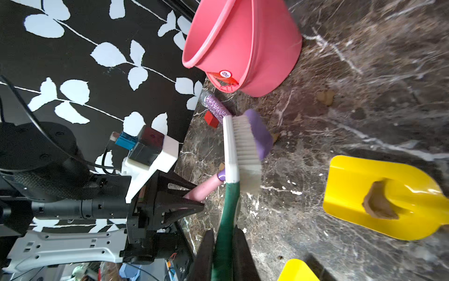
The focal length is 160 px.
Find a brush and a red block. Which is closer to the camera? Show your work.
Brush: at (242, 162), depth ≈ 11.9 cm
Red block: at (211, 120), depth ≈ 48.8 cm
Compare the depths: 11.9 < 48.8
Closer to the camera: brush
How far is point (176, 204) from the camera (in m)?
0.22
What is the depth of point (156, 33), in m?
0.65
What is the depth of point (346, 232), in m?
0.19
